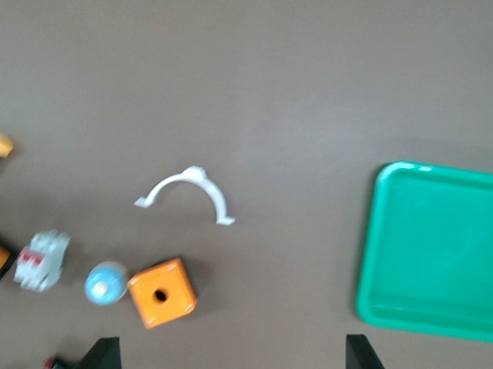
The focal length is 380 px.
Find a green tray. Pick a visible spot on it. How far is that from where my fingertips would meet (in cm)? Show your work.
Where the fingertips would meet: at (233, 342), depth ≈ 16.4 cm
Green tray: at (468, 251), depth ≈ 62.2 cm
Forward = object depth - fingertip depth = 62.2 - 16.4 = 45.8 cm
Right of the fingertips ≈ 35.4 cm
Down from the fingertips ≈ 1.9 cm
Distance = √(forward² + right² + down²) = √(45.8² + 35.4² + 1.9²) = 57.9 cm
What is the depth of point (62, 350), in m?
0.634
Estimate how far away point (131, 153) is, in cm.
60.6
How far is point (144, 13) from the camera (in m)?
0.588
